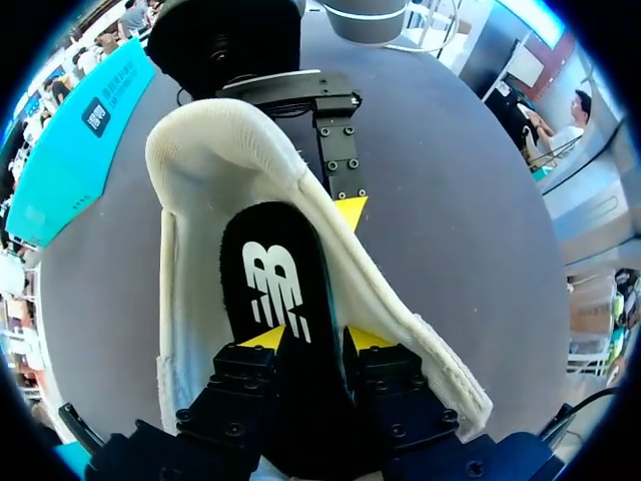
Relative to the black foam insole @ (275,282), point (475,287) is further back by 1.7 inches.
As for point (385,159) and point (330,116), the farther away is point (385,159).
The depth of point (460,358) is 5.3 inches.
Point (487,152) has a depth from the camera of 7.9 inches.
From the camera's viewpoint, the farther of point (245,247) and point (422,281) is point (422,281).
